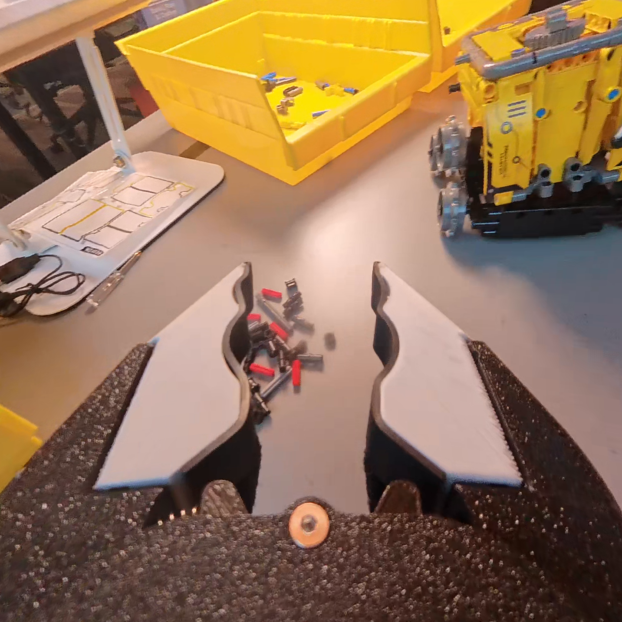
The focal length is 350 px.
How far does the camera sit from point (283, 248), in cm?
29.1 cm from the camera.
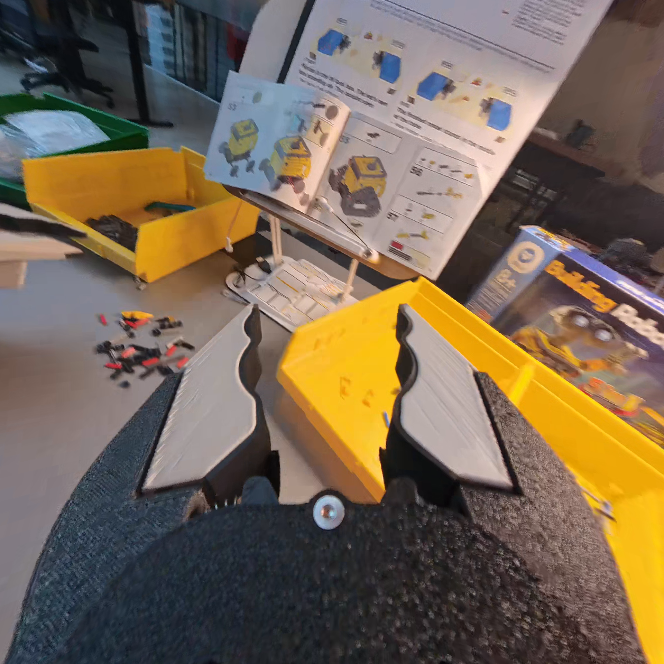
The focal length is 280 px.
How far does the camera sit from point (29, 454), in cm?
24.9 cm from the camera.
